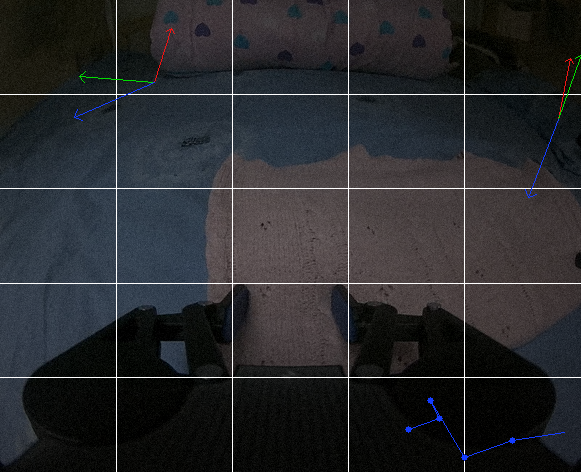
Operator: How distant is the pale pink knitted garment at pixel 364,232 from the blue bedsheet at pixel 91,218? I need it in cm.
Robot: 27.6 cm.
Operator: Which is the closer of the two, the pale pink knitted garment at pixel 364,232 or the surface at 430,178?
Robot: The pale pink knitted garment at pixel 364,232.
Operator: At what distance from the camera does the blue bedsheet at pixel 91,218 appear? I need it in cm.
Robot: 24.0 cm.
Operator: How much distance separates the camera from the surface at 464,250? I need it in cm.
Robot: 18.3 cm.
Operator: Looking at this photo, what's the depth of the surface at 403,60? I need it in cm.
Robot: 60.6 cm.
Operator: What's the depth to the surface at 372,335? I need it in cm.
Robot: 7.9 cm.
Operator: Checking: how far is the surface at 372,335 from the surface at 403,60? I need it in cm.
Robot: 78.1 cm.
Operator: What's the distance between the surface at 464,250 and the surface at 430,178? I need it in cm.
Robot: 9.5 cm.
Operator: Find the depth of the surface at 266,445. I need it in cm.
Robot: 3.8 cm.
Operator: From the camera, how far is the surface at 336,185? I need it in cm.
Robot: 23.6 cm.
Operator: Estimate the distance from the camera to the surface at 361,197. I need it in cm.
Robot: 22.5 cm.
